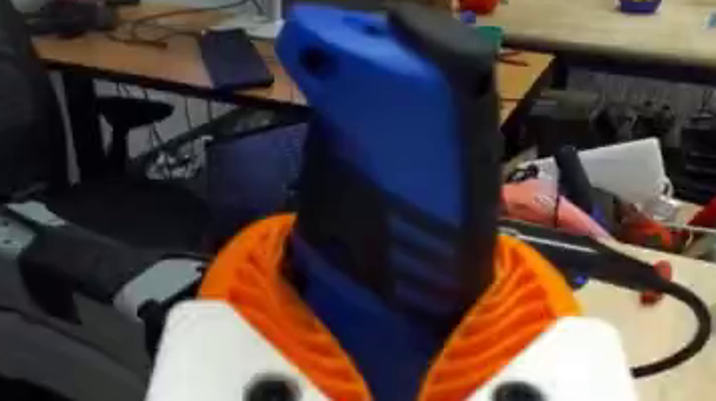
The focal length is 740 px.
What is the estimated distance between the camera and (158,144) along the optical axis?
3.160m

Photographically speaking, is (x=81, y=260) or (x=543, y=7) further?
(x=543, y=7)

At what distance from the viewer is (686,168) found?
8.367 ft

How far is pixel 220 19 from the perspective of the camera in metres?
2.149

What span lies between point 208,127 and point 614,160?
98.83 inches

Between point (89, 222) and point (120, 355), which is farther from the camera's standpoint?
point (89, 222)

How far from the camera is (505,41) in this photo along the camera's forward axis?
2111mm

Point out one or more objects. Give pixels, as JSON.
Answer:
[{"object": "blue screwdriver", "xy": [394, 152]}]

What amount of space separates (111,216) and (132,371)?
1386mm

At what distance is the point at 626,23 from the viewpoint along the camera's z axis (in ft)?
7.365

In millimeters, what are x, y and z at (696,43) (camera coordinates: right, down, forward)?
(950, -442, 2050)

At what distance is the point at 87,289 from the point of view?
0.437m

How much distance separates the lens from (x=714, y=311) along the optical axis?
0.746m

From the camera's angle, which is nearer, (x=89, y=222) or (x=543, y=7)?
(x=89, y=222)

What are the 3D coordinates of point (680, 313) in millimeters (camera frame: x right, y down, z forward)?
(327, 115, 742)

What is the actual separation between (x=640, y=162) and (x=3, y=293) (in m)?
0.889

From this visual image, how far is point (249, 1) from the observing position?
233.6 centimetres

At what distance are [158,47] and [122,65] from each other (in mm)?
151
